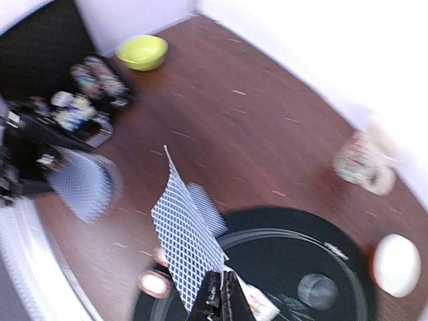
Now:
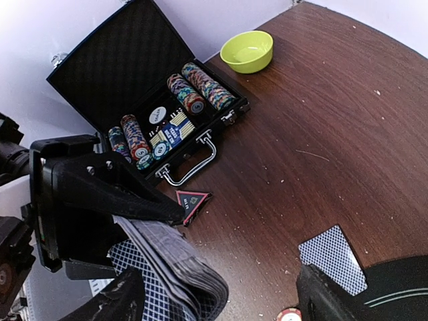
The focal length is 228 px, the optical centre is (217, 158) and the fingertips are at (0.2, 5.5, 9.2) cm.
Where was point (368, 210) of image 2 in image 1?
[223, 175]
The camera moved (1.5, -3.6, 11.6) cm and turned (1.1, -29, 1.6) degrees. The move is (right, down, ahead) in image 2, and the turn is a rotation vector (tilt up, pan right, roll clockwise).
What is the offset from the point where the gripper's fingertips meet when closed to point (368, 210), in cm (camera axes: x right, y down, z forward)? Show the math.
Match in image 1: (223, 175)
Lens distortion: too large to triangulate
Depth ≈ 25.4 cm
Right of the camera ≈ 20.4 cm
Down from the camera ≈ 7.0 cm
From the fingertips = (right, down, depth) - fingertips = (20.4, 7.0, 25.4) - (0.2, 5.5, 9.2) = (20.2, 1.5, 16.2) cm
Would the fingertips close on that exact spot? no
